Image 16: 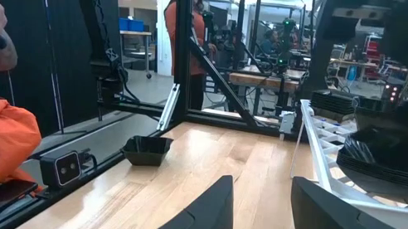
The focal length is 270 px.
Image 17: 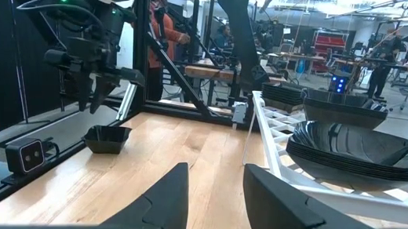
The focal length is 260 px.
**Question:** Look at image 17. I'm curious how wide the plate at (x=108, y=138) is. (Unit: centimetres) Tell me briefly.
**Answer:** To grasp the plate at (x=108, y=138), the gripper must open about 8.3 cm.

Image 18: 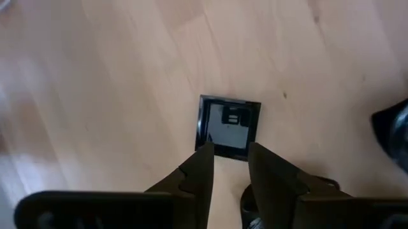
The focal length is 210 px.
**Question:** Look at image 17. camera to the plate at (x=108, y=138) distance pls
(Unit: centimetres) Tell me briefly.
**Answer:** The plate at (x=108, y=138) appears at a camera distance of 54.7 cm.

